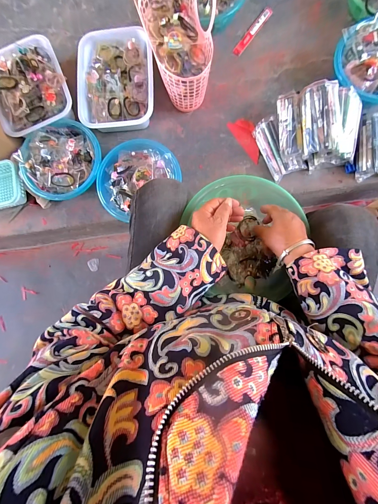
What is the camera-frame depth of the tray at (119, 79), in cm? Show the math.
Edge pixels: (117, 27), (116, 131)
Real span across the view: about 30.0 cm
Span in pixels = sqrt((117 - 116)^2 + (131 - 27)^2) = 104 px
Focal length: about 240 px
Depth = focal length * real span / span in pixels = 240 * 30.0 / 104 = 69.2 cm
